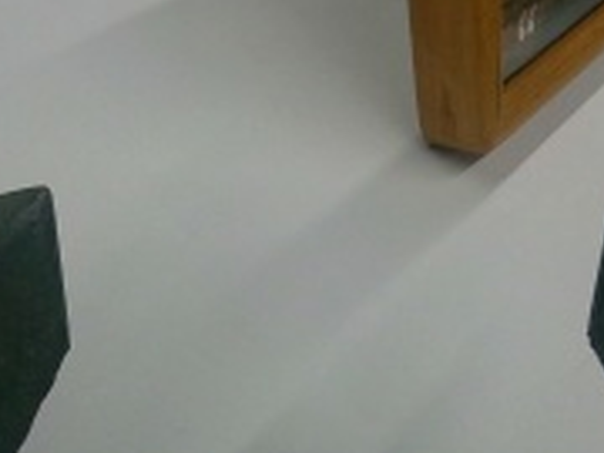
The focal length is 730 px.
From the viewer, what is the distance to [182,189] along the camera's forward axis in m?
0.190

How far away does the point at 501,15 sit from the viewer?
0.194m

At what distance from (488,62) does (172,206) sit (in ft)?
0.292

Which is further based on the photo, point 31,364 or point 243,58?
point 243,58

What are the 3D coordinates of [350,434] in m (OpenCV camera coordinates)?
(0.010, 0.043, 0.150)

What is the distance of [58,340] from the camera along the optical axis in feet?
0.321

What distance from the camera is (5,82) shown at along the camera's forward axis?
20.5cm

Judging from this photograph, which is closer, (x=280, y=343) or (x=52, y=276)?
(x=52, y=276)

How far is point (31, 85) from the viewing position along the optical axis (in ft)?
0.678

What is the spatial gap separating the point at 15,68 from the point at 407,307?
0.430 feet

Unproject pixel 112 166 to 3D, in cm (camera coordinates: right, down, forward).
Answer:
(-5.0, -1.6, 19.1)

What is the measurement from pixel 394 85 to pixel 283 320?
0.344ft

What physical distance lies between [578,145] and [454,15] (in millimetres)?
76

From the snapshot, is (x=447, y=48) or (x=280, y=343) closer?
(x=280, y=343)

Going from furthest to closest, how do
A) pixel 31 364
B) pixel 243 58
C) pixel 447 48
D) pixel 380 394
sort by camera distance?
pixel 243 58, pixel 447 48, pixel 380 394, pixel 31 364

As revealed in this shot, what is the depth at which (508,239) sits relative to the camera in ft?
0.655

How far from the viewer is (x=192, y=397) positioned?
0.149 meters

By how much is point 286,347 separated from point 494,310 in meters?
0.055

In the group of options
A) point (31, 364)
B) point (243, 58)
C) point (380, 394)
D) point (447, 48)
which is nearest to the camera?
point (31, 364)

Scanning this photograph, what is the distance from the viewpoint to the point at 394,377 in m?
0.162

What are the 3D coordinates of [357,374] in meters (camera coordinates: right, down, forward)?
(0.012, 0.033, 0.161)

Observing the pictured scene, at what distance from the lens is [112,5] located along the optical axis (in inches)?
9.53

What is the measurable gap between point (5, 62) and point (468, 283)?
0.145m
